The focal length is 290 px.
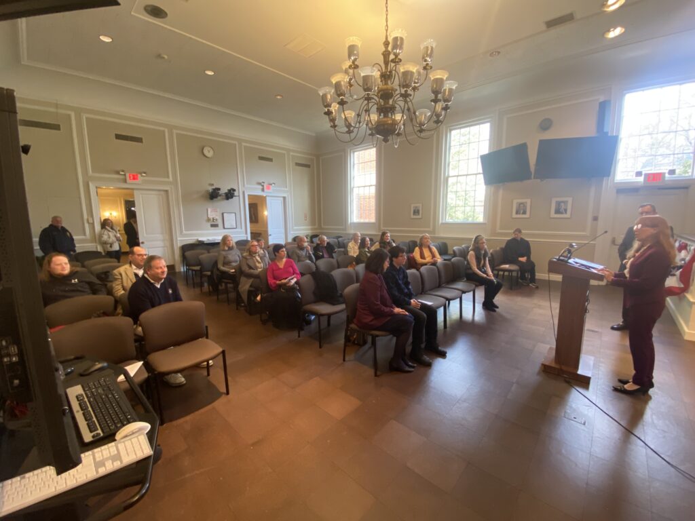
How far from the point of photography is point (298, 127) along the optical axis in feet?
31.3

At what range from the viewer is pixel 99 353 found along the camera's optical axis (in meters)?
1.99

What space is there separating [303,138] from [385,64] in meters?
7.76

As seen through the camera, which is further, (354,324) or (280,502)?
(354,324)

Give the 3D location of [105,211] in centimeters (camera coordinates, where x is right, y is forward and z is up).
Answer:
(-909, 1073, 185)

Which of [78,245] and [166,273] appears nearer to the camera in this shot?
[166,273]

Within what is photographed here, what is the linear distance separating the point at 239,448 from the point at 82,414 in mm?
1091

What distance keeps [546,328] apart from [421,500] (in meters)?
3.18

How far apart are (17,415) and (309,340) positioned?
2624 mm

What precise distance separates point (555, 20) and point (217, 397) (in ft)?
20.9

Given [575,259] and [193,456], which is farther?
[575,259]

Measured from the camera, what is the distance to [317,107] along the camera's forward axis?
25.1ft

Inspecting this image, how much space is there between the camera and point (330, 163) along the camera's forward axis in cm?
1043

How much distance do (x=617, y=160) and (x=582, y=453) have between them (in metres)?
6.38

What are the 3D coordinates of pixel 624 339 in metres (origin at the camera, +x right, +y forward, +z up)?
(3.35, 3.45, -0.95)

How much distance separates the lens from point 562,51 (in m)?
4.86

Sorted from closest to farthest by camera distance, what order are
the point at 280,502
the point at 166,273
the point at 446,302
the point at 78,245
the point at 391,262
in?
the point at 280,502, the point at 166,273, the point at 391,262, the point at 446,302, the point at 78,245

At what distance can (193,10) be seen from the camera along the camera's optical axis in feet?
12.7

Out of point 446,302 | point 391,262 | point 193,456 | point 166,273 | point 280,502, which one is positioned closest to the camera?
point 280,502

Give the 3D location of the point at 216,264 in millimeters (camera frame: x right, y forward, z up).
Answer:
(-2451, 5355, -83)

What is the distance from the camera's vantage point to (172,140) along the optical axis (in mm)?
7262

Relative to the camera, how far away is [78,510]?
110 cm

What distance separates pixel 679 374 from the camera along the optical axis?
2.71 m
